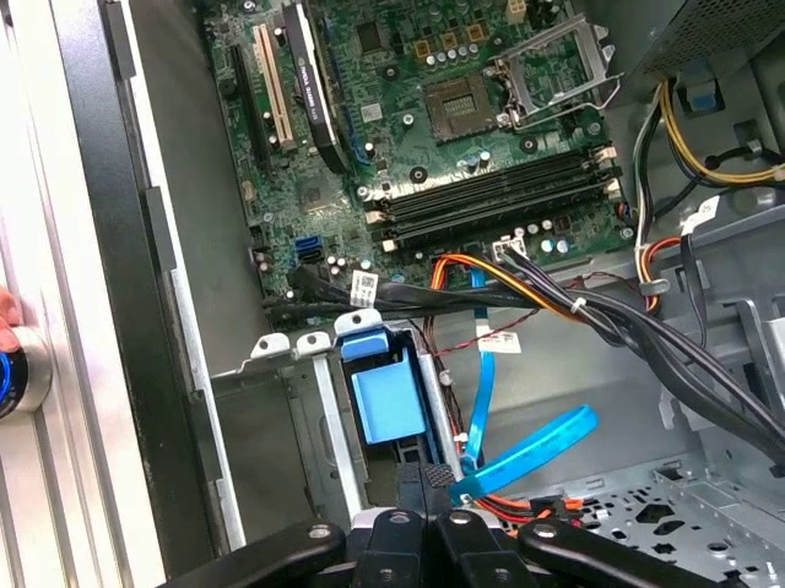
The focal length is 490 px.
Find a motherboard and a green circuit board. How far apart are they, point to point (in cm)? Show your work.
Motherboard: at (407, 131), depth ≈ 32.7 cm
Green circuit board: at (380, 42), depth ≈ 33.3 cm
Offset in the image plane ≈ 6.7 cm
Depth offset = 33.3 - 32.7 = 0.6 cm
Distance = sqrt(offset in the image plane^2 + depth offset^2) = sqrt(6.7^2 + 0.6^2) = 6.7 cm
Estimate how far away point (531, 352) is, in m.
0.327
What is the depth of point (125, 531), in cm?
34.2
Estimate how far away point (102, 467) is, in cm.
34.9
